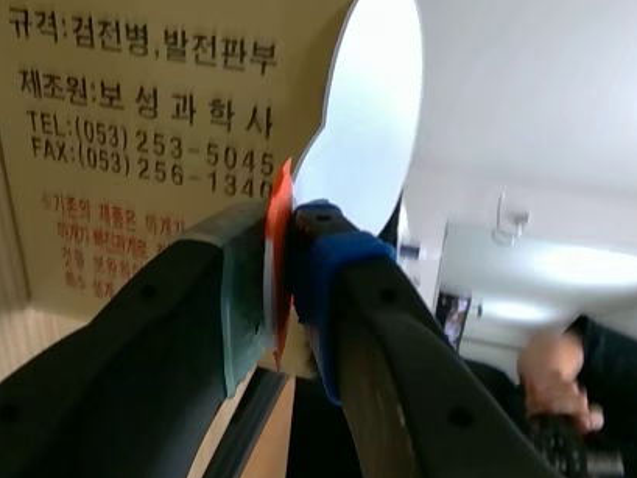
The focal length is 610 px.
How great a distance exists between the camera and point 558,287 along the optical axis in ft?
9.055

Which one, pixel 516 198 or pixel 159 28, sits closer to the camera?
pixel 159 28

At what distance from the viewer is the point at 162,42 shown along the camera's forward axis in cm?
14.5

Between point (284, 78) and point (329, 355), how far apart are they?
2.67 inches

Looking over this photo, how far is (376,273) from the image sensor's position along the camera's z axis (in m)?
0.098

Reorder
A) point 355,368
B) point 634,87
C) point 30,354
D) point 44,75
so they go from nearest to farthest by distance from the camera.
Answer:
point 355,368 < point 44,75 < point 30,354 < point 634,87

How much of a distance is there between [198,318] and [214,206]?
7.5 cm

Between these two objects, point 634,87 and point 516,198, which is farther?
point 516,198

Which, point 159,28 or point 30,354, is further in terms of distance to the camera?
point 30,354

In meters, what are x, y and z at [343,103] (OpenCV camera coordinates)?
(0.006, -0.032, 0.142)

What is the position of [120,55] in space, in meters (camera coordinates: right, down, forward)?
(-0.049, -0.045, 0.150)

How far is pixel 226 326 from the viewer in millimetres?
103

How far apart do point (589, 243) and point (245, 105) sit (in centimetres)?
255.2

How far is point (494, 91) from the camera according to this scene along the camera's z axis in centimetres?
188.0

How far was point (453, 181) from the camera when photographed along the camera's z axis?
102.70 inches

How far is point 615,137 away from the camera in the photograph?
76.66 inches

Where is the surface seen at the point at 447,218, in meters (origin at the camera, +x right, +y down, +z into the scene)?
(0.554, -0.088, 2.592)

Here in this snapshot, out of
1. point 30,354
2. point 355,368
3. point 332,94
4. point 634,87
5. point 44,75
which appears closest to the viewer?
point 355,368

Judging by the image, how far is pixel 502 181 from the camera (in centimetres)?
255.6

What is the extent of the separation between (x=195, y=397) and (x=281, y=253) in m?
0.034

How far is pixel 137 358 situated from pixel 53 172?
0.117 meters

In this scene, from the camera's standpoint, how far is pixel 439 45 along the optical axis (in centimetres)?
171.5
